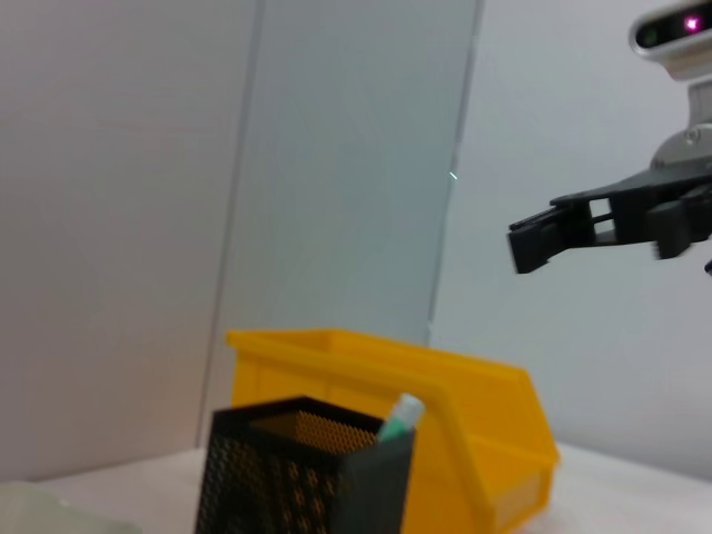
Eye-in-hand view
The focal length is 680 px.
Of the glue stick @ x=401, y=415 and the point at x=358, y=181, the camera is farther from the point at x=358, y=181.
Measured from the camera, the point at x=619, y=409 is 81.4 cm away.
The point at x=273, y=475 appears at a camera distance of 29.0 cm.
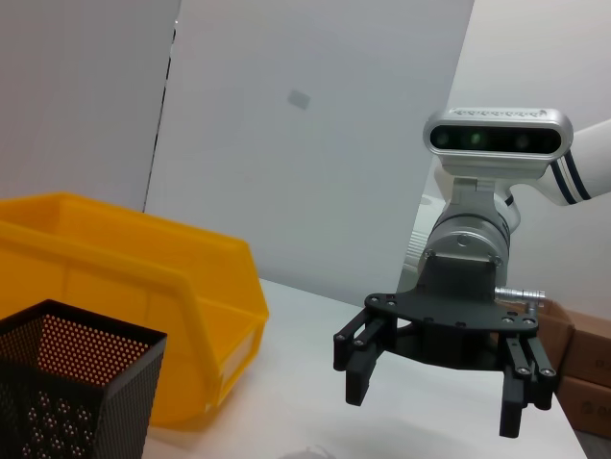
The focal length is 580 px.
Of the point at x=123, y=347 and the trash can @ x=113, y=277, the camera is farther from the trash can @ x=113, y=277.
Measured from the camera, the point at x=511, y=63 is 211.7 cm away.
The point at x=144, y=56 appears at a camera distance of 78.2 cm.
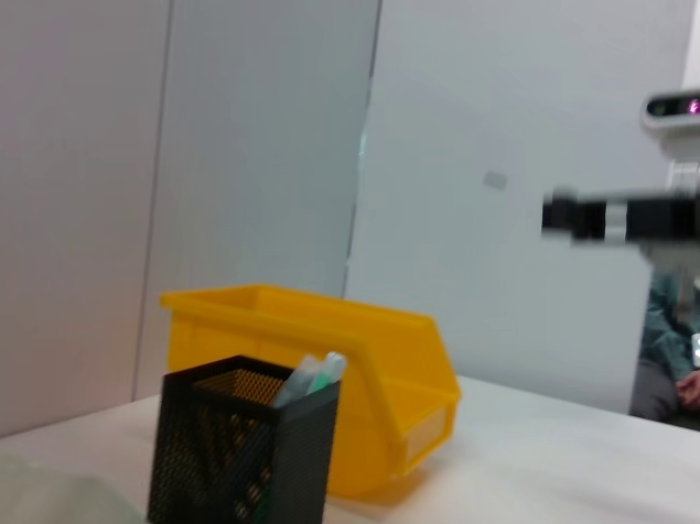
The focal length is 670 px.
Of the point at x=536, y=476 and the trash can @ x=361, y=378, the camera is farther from the point at x=536, y=476.
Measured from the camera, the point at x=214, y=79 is 67.5 cm away.
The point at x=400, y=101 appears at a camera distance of 95.3 cm.
